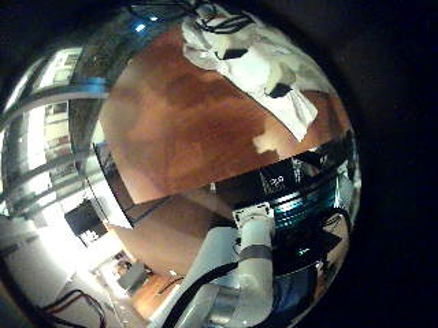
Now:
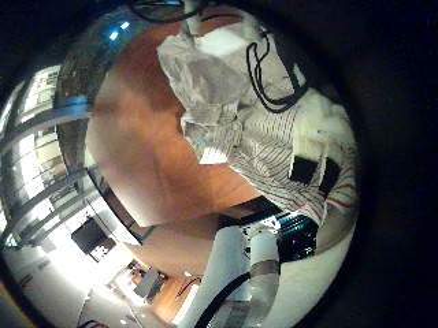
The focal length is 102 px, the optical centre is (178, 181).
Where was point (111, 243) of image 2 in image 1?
[103, 230]
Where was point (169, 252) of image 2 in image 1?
[158, 246]
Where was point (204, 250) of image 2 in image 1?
[192, 249]
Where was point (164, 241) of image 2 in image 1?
[155, 234]
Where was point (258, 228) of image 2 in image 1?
[250, 215]
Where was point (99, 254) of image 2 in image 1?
[89, 239]
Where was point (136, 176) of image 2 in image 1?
[141, 148]
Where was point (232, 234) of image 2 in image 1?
[222, 234]
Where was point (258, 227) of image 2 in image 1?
[250, 213]
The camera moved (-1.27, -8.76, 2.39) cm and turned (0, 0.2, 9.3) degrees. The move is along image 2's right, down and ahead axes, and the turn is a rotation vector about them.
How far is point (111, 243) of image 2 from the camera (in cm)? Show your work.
Same point in image 1: (103, 230)
Lens distortion: too large to triangulate
Estimated depth ≈ 476.2 cm
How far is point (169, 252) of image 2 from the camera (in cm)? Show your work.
Same point in image 1: (158, 246)
Lens distortion: too large to triangulate
Estimated depth ≈ 241.0 cm
